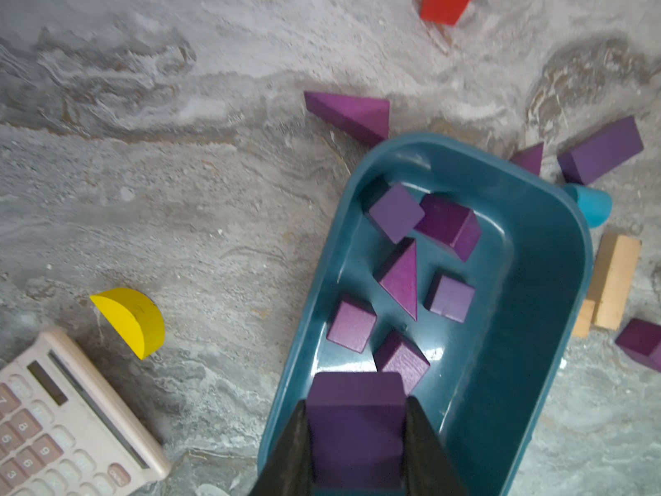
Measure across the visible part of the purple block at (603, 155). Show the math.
Physical size ~ 3.1 cm
Opposite edges: (591, 136), (612, 169)
Apparent size = sqrt((612 - 591)**2 + (169 - 136)**2) = 39 px
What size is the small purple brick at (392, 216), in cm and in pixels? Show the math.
Physical size ~ 3.2 cm
Opposite edges: (378, 230), (413, 197)
Apparent size = sqrt((413 - 378)**2 + (230 - 197)**2) = 48 px
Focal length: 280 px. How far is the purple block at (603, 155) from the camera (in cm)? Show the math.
Depth = focal length * physical size / apparent size = 280 * 3.1 / 39 = 22.3 cm
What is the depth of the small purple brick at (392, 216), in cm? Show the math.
Depth = focal length * physical size / apparent size = 280 * 3.2 / 48 = 18.7 cm
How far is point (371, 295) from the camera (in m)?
0.22
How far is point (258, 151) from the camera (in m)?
0.21
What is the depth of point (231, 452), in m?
0.23
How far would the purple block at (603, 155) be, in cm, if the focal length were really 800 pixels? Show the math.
Depth = focal length * physical size / apparent size = 800 * 3.1 / 39 = 63.6 cm
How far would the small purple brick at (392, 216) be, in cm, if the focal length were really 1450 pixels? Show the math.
Depth = focal length * physical size / apparent size = 1450 * 3.2 / 48 = 96.7 cm
